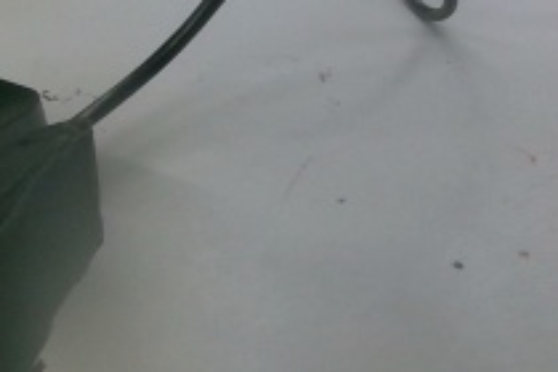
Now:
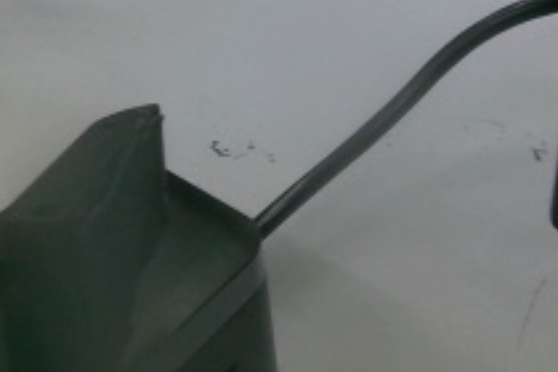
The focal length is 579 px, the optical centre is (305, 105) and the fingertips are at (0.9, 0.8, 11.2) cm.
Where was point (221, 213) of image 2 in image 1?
[5, 87]
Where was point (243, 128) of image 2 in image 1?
[72, 80]
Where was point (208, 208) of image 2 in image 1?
out of view
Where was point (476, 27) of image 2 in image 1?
out of view
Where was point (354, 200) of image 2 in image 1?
[163, 120]
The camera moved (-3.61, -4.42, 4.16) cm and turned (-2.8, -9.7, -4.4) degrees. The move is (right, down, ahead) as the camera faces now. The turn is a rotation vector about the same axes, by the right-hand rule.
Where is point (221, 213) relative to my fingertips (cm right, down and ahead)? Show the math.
In image 1: (5, 87)
Lens distortion: small
Without the rotation = (5, 87) rotated by (2.8, 9.7, 4.4) degrees = (123, 43)
Shift in y = 43 − 213 = -170 px
Pixels from centre = 43 − 105 = -62 px
Depth = (focal length × move down − pixels from centre × move ahead) / shift = (579 × (-4.42) − (-62) × 4.16) / (-170) = (-2559.18 − (-257.92)) / (-170) = -2301.26 / (-170) = 13.5 cm
Right of the camera = (x − centre x) × depth / focal length = (221 − 305) × 13.5 / 579 = -2.0 cm
Down from the camera = (y − centre y) × depth / focal length = (213 − 105) × 13.5 / 579 = 2.5 cm
Offset = (right, down, depth) − fingertips = (-2.0, 2.5, 13.5) − (0.9, 0.8, 11.2) = (-2.9, 1.7, 2.3) cm
Would the fingertips close on that exact spot? no
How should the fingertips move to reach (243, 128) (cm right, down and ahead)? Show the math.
In image 1: (72, 80)
Lens distortion: small
Without the rotation = (72, 80) rotated by (2.8, 9.7, 4.4) degrees = (182, 40)
Shift in y = 40 − 128 = -88 px
Pixels from centre = 40 − 105 = -65 px
Depth = (focal length × move down − pixels from centre × move ahead) / shift = (579 × (-4.42) − (-65) × 4.16) / (-88) = (-2559.18 − (-270.4)) / (-88) = -2288.78 / (-88) = 26.0 cm
Right of the camera = (x − centre x) × depth / focal length = (243 − 305) × 26.0 / 579 = -2.8 cm
Down from the camera = (y − centre y) × depth / focal length = (128 − 105) × 26.0 / 579 = 1.0 cm
Offset = (right, down, depth) − fingertips = (-2.8, 1.0, 26.0) − (0.9, 0.8, 11.2) = (-3.7, 0.2, 14.8) cm
Would the fingertips close on that exact spot? no
